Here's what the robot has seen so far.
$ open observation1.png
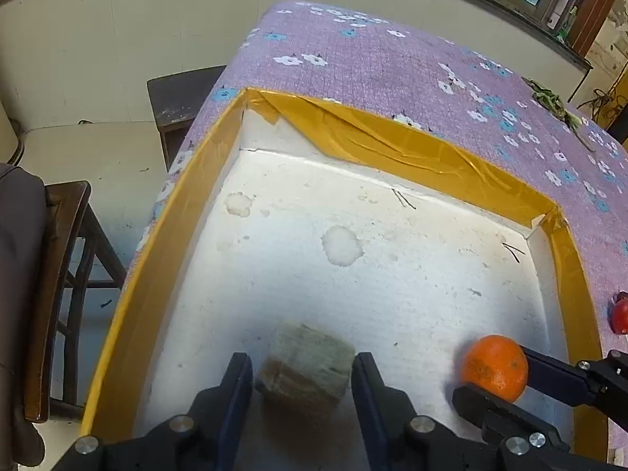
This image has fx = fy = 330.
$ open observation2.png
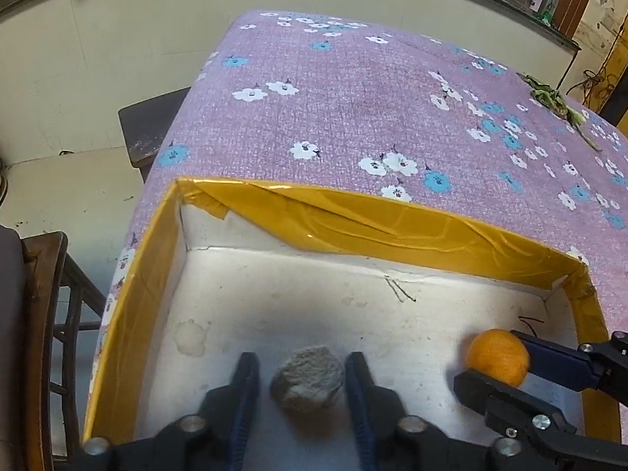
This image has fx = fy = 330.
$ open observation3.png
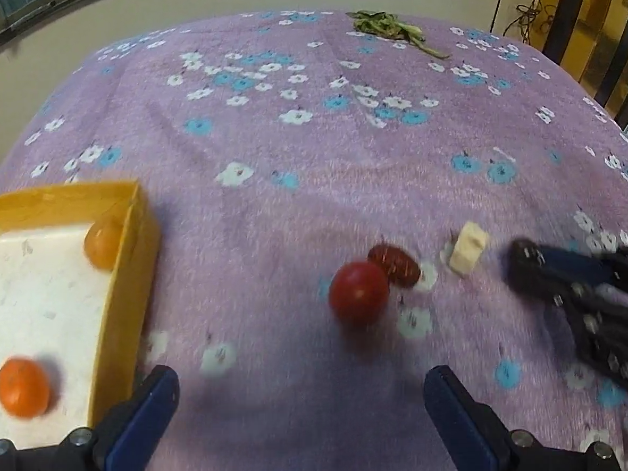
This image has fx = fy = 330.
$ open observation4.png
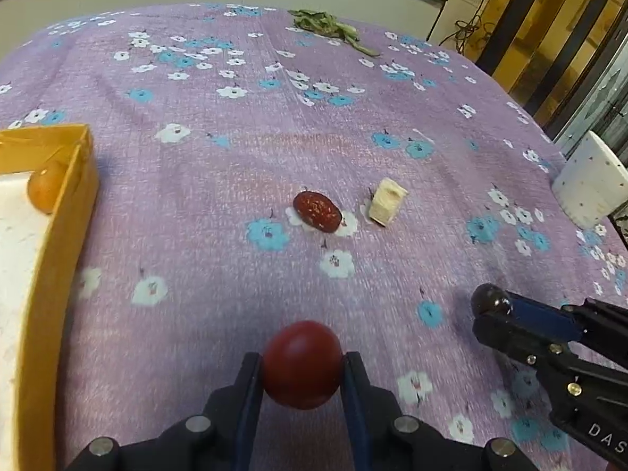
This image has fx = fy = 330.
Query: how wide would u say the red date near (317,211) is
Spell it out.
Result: Two centimetres.
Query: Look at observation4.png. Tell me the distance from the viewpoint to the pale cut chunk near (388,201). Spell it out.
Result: Nineteen centimetres.
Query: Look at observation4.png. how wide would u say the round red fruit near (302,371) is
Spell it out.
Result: Three centimetres.
